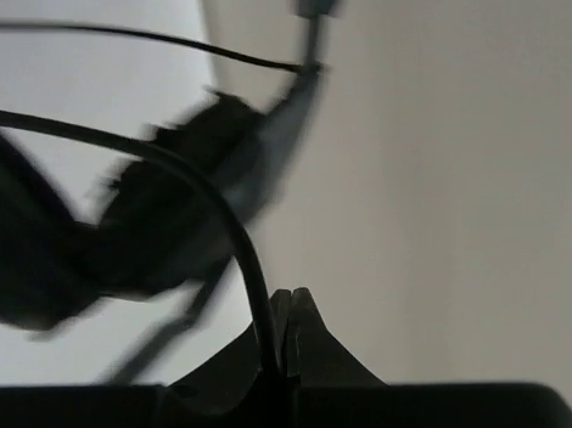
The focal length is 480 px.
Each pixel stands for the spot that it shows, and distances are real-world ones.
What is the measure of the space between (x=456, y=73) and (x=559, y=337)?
1.044 feet

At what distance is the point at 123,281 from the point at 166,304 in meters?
0.434

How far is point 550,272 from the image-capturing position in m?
0.507

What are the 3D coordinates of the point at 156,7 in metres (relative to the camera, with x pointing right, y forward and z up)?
(-0.151, 0.577, 0.241)

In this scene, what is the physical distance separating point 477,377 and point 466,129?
1.054 feet

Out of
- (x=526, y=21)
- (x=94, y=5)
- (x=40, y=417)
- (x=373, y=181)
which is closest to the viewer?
(x=40, y=417)

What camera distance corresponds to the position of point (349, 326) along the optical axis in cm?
67.6

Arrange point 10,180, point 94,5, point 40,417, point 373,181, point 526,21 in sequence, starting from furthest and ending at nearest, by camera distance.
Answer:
point 373,181 > point 94,5 > point 526,21 > point 10,180 > point 40,417

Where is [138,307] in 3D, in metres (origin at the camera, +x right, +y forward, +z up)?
(-0.172, 0.565, -0.109)

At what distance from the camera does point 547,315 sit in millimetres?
524

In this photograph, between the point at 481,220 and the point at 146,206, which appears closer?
the point at 146,206

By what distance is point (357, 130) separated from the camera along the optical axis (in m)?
0.563

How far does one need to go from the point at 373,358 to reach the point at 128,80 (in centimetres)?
48.0

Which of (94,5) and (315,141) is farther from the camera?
(315,141)

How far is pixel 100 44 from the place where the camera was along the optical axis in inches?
20.29

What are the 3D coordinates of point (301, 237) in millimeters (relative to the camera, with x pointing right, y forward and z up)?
(21, 663, -33)

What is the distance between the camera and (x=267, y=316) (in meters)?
0.111

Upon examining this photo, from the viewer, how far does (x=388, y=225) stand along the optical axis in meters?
0.586

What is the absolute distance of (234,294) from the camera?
2.353 feet

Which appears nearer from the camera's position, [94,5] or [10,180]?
[10,180]

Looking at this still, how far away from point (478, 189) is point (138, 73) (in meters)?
0.401

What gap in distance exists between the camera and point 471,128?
49.6 centimetres

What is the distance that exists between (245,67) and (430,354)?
17.44 inches
